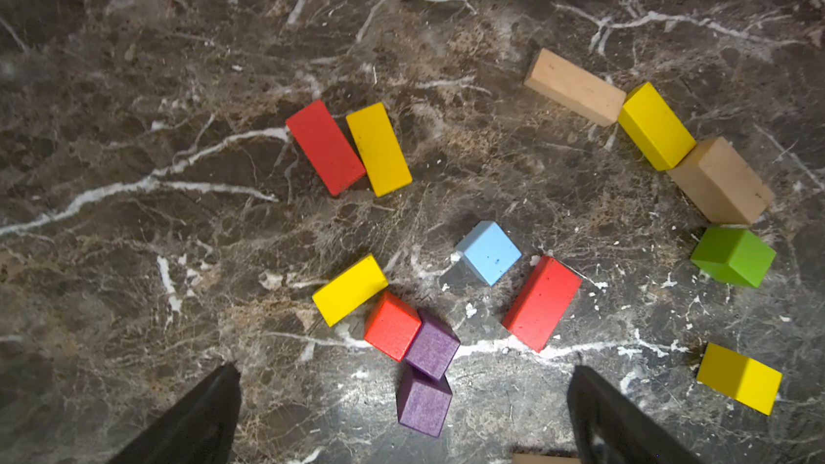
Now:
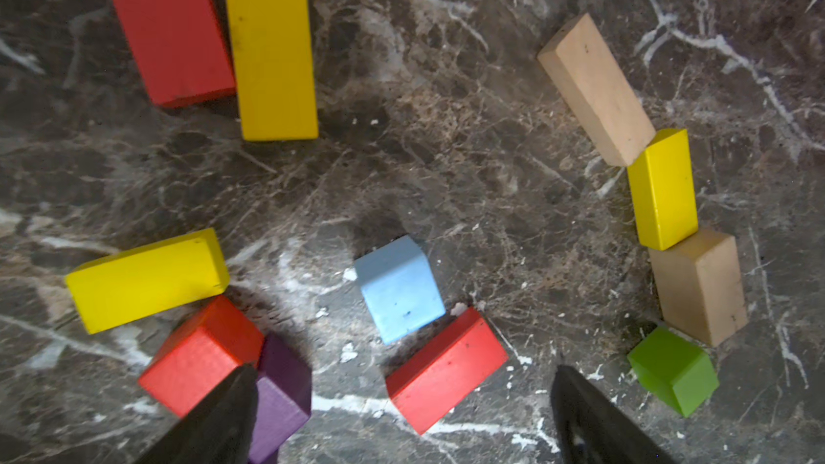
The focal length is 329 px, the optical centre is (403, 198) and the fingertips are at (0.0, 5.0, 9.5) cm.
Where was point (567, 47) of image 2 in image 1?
[538, 71]
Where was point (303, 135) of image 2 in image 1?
[404, 183]
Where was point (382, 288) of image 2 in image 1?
[477, 248]
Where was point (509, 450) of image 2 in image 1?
[620, 361]
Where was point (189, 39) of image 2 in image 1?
[340, 157]
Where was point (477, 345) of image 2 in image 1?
[555, 277]
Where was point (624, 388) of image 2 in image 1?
[702, 288]
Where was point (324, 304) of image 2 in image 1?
[445, 281]
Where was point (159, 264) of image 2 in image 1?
[353, 277]
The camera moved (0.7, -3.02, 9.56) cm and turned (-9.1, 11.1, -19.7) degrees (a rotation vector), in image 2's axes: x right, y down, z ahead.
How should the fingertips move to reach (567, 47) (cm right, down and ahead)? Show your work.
Match in image 1: (538, 71)
Lens distortion: small, but non-square pixels can throw off triangulation
Depth by eye ≈ 15.7 cm
Right of the camera ≈ 7.8 cm
Down from the camera ≈ -6.8 cm
Offset = (right, down, depth) - fingertips = (7.8, -6.8, 15.7) - (0.0, 5.0, 9.5) = (7.8, -11.8, 6.2) cm
Is that point where the fingertips would close? no
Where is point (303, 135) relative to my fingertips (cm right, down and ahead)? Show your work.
Match in image 1: (404, 183)
Lens distortion: small
Corrected for the turn = (404, 183) rotated by (9.1, -11.1, 19.7) degrees = (354, 120)
Disparity in x = 354 - 303 = 51 px
Pixels from centre = 354 - 403 = -49 px
Depth = (focal length · move right - pixels from centre · move ahead) / disparity = (329 · 0.7 - (-49) · 9.56) / 51 = (230.3 - (-468.44)) / 51 = 698.74 / 51 = 13.7 cm
Right of the camera ≈ -4.2 cm
Down from the camera ≈ -2.4 cm
Offset = (right, down, depth) - fingertips = (-4.2, -2.4, 13.7) - (0.0, 5.0, 9.5) = (-4.2, -7.4, 4.2) cm
Is that point where the fingertips would close? no
